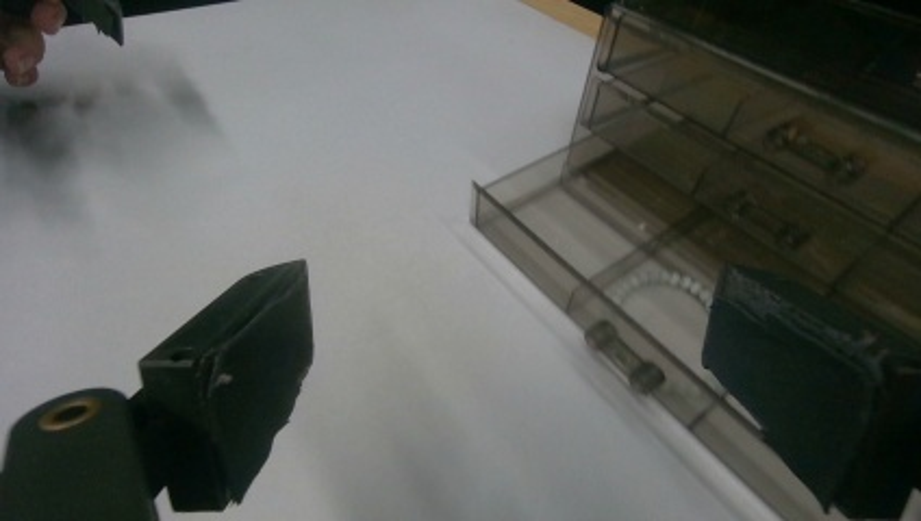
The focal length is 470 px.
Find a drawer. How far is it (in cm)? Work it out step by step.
Pixel: (798, 222)
Endpoints: (769, 244), (802, 190)
Size in pixels = sqrt((802 - 769)^2 + (244 - 190)^2) = 63 px
Physical size ≈ 2.5 cm
Depth = focal length * physical size / size in pixels = 470 * 2.5 / 63 = 18.7 cm
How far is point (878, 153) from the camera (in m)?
0.17
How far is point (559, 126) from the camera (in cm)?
34.6
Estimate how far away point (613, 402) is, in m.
0.20
